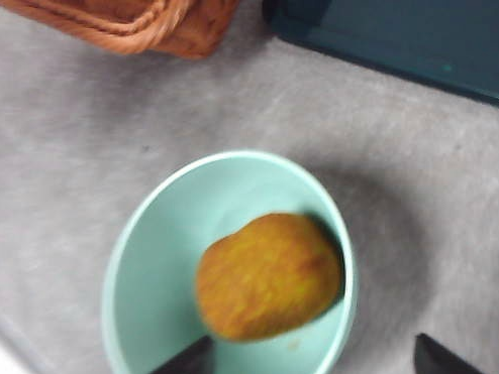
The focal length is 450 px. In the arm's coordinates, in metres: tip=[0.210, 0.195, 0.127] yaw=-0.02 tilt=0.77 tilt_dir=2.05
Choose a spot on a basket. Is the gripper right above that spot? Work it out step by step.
Basket: pixel (186, 29)
Going straight down, the gripper lands at: (405, 360)
Offset right in the picture ≈ -0.104 m
Offset up in the picture ≈ 0.181 m
Picture right, in the arm's axes = (cos(yaw), sin(yaw)) = (cos(-0.02), sin(-0.02)) = (1.000, -0.020)
Picture up, in the arm's axes = (-sin(yaw), cos(yaw)) = (0.020, 1.000)
Move = offset right * picture right + offset up * picture up = -0.104 * (1.000, -0.020) + 0.181 * (0.020, 1.000) = (-0.100, 0.183) m
Target = tip + move = (0.210, 0.195) + (-0.100, 0.183) = (0.110, 0.378) m
Length of the move = sqrt((-0.100)^2 + 0.183^2) = 0.209 m
Lined up (within 0.02 m)? 0.209 >= 0.02, so no
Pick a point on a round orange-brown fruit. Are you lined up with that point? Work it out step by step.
Round orange-brown fruit: pixel (271, 274)
Going straight down, the gripper lands at: (405, 360)
Offset right in the picture ≈ -0.046 m
Offset up in the picture ≈ 0.035 m
Picture right, in the arm's axes = (cos(yaw), sin(yaw)) = (cos(-0.02), sin(-0.02)) = (1.000, -0.020)
Picture up, in the arm's axes = (-sin(yaw), cos(yaw)) = (0.020, 1.000)
Move = offset right * picture right + offset up * picture up = -0.046 * (1.000, -0.020) + 0.035 * (0.020, 1.000) = (-0.045, 0.036) m
Target = tip + move = (0.210, 0.195) + (-0.045, 0.036) = (0.165, 0.231) m
Length of the move = sqrt((-0.045)^2 + 0.036^2) = 0.058 m
Lined up (within 0.02 m)? 0.058 >= 0.02, so no
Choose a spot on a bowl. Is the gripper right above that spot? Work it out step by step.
Bowl: pixel (224, 191)
Going straight down, the gripper lands at: (405, 360)
Offset right in the picture ≈ -0.076 m
Offset up in the picture ≈ 0.081 m
Picture right, in the arm's axes = (cos(yaw), sin(yaw)) = (cos(-0.02), sin(-0.02)) = (1.000, -0.020)
Picture up, in the arm's axes = (-sin(yaw), cos(yaw)) = (0.020, 1.000)
Move = offset right * picture right + offset up * picture up = -0.076 * (1.000, -0.020) + 0.081 * (0.020, 1.000) = (-0.074, 0.083) m
Target = tip + move = (0.210, 0.195) + (-0.074, 0.083) = (0.136, 0.278) m
Length of the move = sqrt((-0.074)^2 + 0.083^2) = 0.111 m
Lined up (within 0.02 m)? 0.111 >= 0.02, so no
